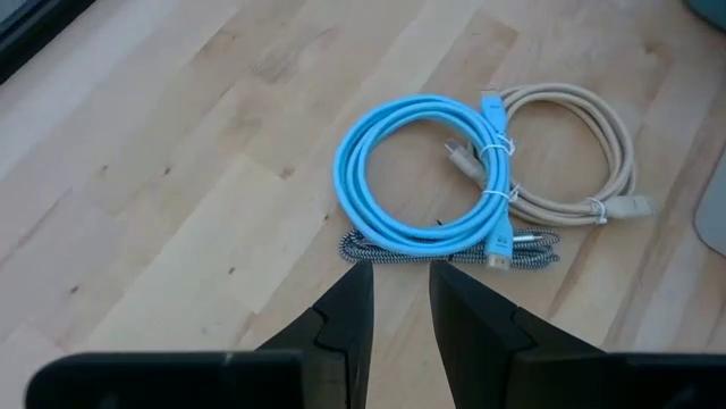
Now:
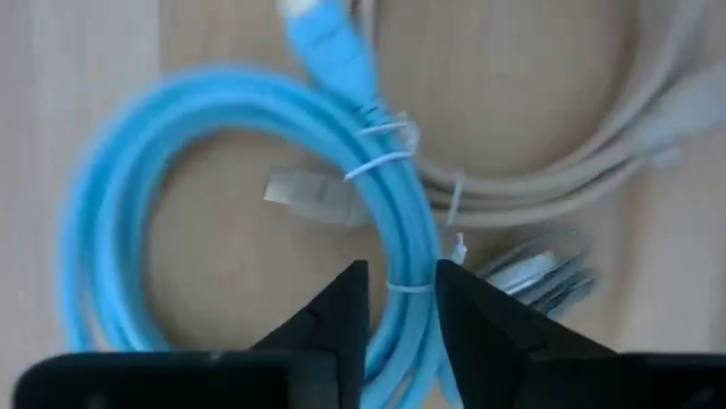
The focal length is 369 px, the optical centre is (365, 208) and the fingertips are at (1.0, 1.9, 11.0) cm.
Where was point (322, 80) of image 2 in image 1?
[487, 117]
